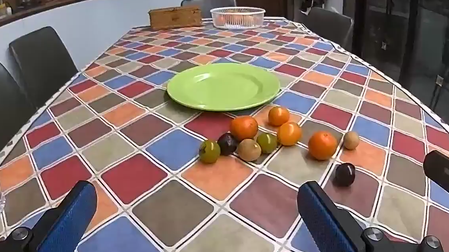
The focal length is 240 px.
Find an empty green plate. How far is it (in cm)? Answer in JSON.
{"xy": [222, 86], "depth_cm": 49.8}
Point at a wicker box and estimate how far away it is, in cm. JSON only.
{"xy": [175, 17], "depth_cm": 111.3}
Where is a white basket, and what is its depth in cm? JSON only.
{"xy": [237, 17], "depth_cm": 100.8}
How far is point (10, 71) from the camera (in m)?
0.87
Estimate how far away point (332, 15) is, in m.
0.84
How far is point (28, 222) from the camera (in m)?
0.23
